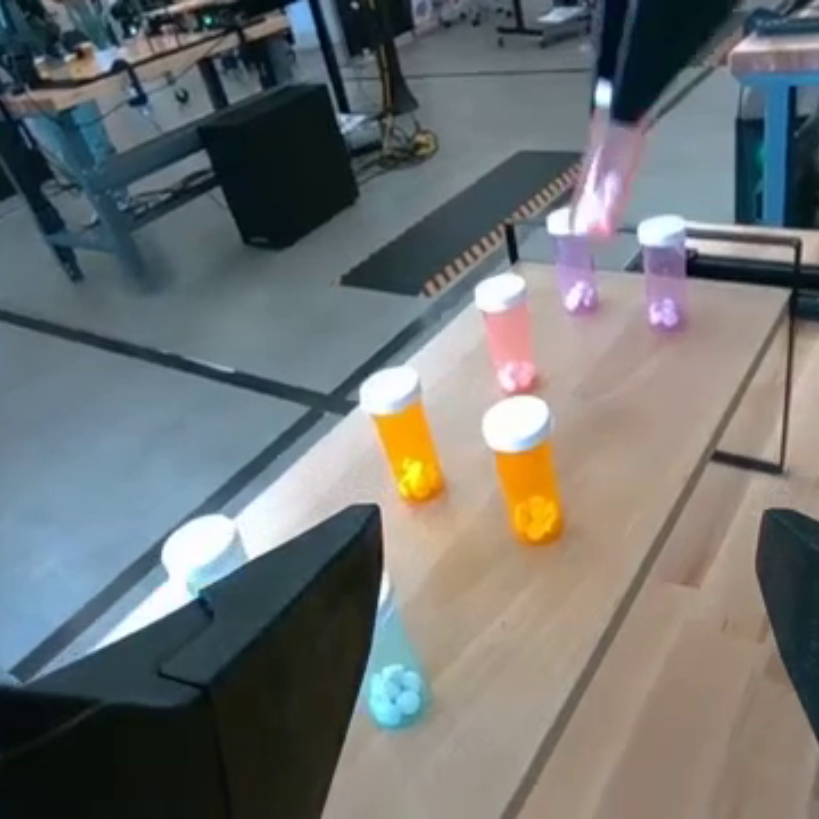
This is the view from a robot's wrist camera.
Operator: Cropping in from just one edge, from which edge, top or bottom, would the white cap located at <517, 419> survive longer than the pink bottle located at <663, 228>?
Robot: Top.
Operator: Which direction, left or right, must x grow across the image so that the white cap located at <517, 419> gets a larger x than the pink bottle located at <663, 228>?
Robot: Left.
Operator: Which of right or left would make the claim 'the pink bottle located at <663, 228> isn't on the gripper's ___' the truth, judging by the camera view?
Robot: Left.
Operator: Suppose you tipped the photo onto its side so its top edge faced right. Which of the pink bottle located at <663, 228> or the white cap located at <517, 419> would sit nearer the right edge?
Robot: The pink bottle.
